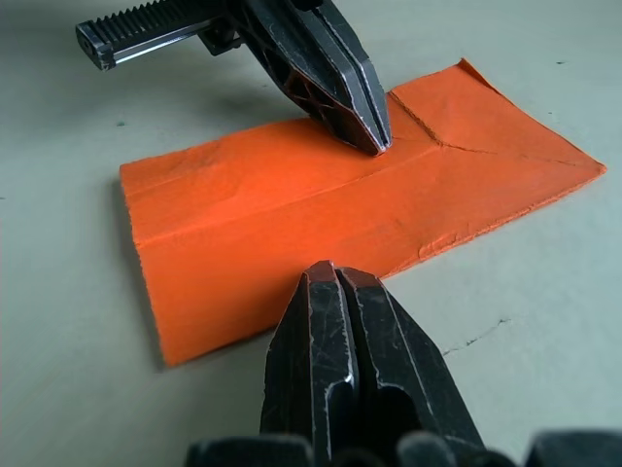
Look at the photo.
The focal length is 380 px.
Question: Tell me how far into the scene point (586, 265) sits, measured from the camera.
Answer: 114 millimetres

Question: Tell me how far into the scene point (440, 138) sits, measured from the camera.
Answer: 141 millimetres

Question: Tell me how far into the scene point (2, 218) sits, measured from the camera.
Answer: 126 millimetres

Question: Tell me how far into the scene point (339, 353) sits, measured from the camera.
Answer: 62 millimetres

